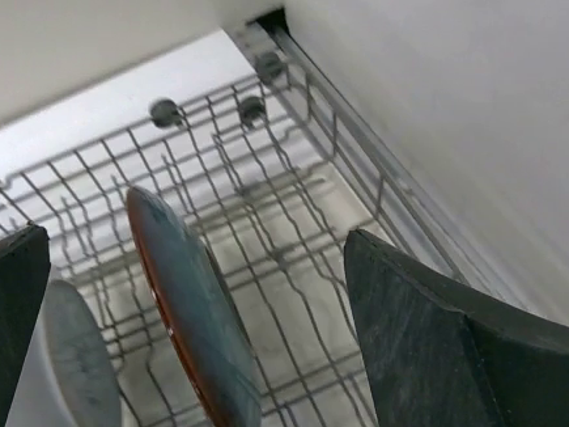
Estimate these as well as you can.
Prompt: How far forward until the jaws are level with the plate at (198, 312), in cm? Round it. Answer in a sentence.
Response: In the gripper's forward direction, the gap from the tips to the plate at (198, 312) measures 5 cm.

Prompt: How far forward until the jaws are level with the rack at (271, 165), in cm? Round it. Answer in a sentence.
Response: In the gripper's forward direction, the gap from the tips to the rack at (271, 165) measures 30 cm.

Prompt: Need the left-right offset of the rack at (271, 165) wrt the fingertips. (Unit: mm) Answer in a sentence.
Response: The lateral shift required before the jaws line up with the rack at (271, 165) is 67 mm to the right.

